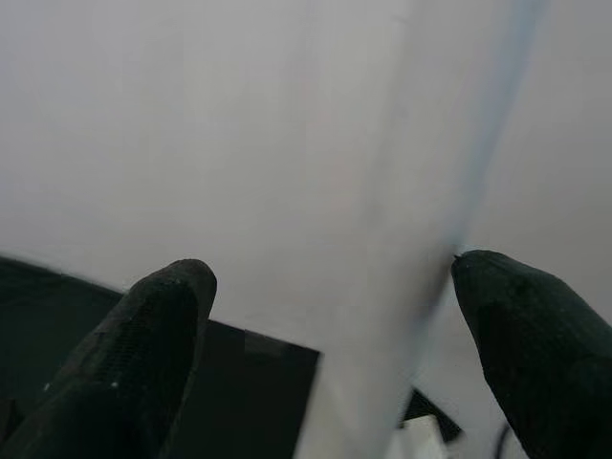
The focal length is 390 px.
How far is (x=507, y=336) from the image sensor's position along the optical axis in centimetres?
7.5

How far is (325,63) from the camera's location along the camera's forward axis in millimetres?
352

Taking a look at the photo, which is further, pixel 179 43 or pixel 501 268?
pixel 179 43

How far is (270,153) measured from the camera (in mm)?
397

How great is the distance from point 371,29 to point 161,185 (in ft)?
0.893

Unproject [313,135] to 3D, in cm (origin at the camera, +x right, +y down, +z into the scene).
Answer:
(0.4, -9.2, 37.9)

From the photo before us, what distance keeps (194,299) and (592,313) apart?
0.075 m

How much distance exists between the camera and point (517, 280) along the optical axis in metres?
0.075

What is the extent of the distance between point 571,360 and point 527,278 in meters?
0.018

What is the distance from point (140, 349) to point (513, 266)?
0.243 feet

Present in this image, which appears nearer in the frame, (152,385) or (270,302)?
(152,385)

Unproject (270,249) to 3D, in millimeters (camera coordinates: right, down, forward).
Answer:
(-44, 22, 438)

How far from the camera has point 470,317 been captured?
0.089 metres

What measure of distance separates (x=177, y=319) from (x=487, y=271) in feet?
0.216

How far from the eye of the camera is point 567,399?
60mm

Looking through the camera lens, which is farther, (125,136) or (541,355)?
(125,136)

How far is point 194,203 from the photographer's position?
0.438 metres

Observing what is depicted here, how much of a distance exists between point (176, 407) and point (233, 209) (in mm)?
369

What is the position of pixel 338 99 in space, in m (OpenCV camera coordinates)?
(0.027, -0.120, 0.361)

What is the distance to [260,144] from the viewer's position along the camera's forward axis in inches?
15.55

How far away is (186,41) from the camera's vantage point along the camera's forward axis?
367 millimetres
